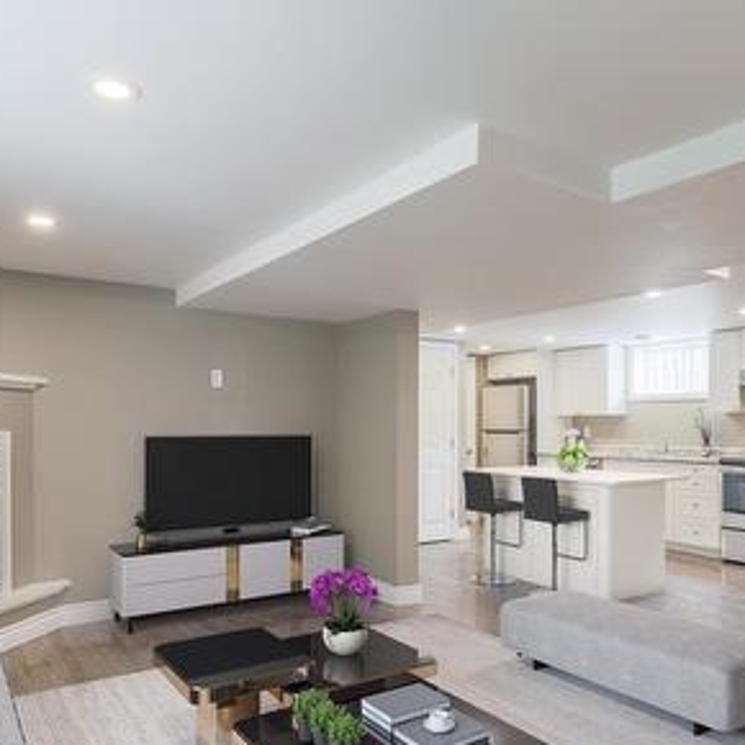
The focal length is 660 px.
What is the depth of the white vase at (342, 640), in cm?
284.3
